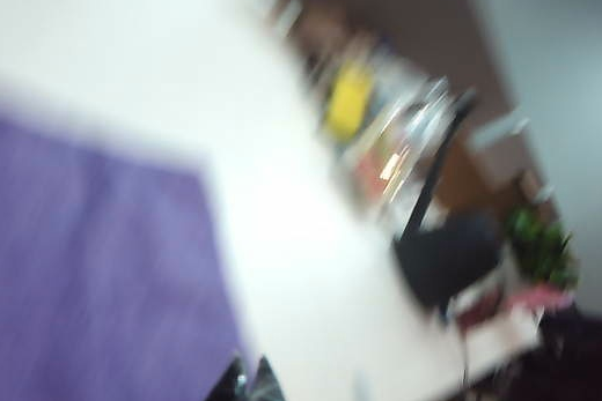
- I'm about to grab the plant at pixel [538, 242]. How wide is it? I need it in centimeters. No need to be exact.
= 14
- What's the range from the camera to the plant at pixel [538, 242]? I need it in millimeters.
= 1504
